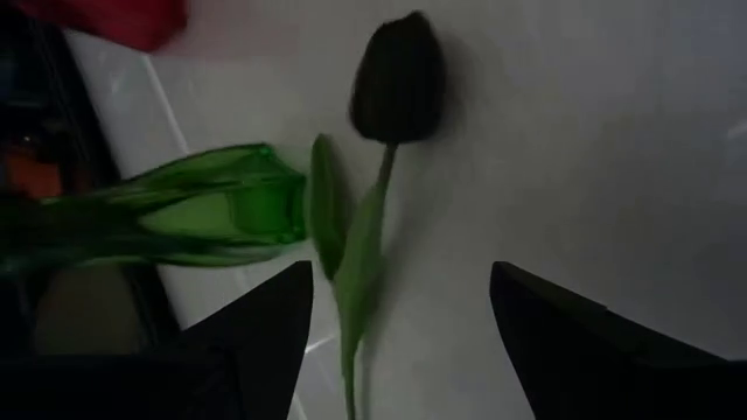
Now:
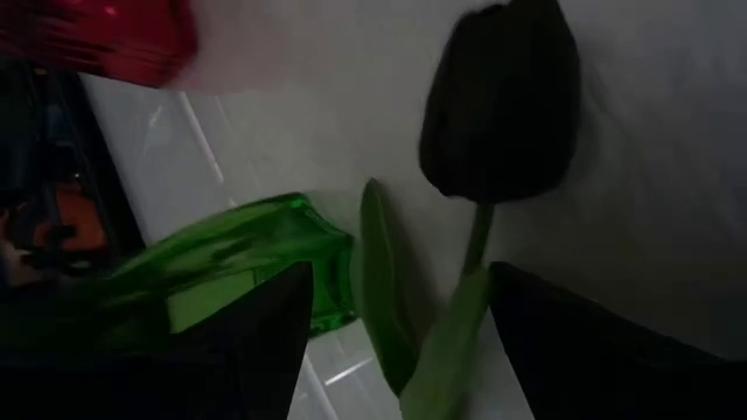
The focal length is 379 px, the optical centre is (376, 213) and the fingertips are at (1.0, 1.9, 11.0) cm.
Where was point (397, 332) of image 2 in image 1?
[333, 242]
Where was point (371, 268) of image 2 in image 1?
[315, 195]
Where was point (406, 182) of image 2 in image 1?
[341, 135]
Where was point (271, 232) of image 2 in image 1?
[242, 167]
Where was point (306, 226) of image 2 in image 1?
[270, 166]
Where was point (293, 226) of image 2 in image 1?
[260, 165]
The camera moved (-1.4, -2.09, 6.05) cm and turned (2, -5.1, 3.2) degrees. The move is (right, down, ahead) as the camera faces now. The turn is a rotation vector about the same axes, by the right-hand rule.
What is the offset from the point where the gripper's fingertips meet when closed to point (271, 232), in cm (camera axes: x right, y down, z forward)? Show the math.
Match in image 1: (242, 167)
Lens distortion: small
Without the rotation = (242, 167) rotated by (-2, 5.1, -3.2) degrees = (277, 188)
Shift in y = 188 - 232 = -44 px
Pixels from centre = 188 - 213 = -25 px
Depth = (focal length * move down - pixels from centre * move ahead) / shift = (379 * (-2.09) - (-25) * 6.05) / (-44) = (-792.11 - (-151.25)) / (-44) = -640.86 / (-44) = 14.6 cm
Right of the camera = (x - centre x) * depth / focal length = (271 - 376) * 14.6 / 379 = -4.0 cm
Down from the camera = (y - centre y) * depth / focal length = (232 - 213) * 14.6 / 379 = 0.7 cm
Offset = (right, down, depth) - fingertips = (-4.0, 0.7, 14.6) - (1.0, 1.9, 11.0) = (-5.0, -1.2, 3.6) cm
Between the fingers? no
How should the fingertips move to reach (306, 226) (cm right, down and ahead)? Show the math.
Match in image 1: (270, 166)
Lens distortion: small
Without the rotation = (270, 166) rotated by (-2, 5.1, -3.2) degrees = (304, 185)
Shift in y = 185 - 226 = -41 px
Pixels from centre = 185 - 213 = -28 px
Depth = (focal length * move down - pixels from centre * move ahead) / shift = (379 * (-2.09) - (-28) * 6.05) / (-41) = (-792.11 - (-169.4)) / (-41) = -622.71 / (-41) = 15.2 cm
Right of the camera = (x - centre x) * depth / focal length = (306 - 376) * 15.2 / 379 = -2.8 cm
Down from the camera = (y - centre y) * depth / focal length = (226 - 213) * 15.2 / 379 = 0.5 cm
Offset = (right, down, depth) - fingertips = (-2.8, 0.5, 15.2) - (1.0, 1.9, 11.0) = (-3.8, -1.4, 4.2) cm
Between the fingers? no
